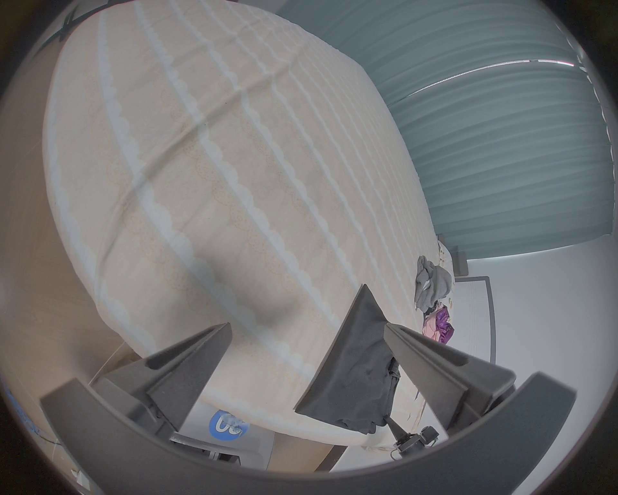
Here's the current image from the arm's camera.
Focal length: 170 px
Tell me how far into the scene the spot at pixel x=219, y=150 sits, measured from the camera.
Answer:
14.2 cm
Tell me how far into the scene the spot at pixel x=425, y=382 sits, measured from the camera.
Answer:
5.0 cm
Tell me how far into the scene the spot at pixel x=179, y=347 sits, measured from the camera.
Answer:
5.5 cm
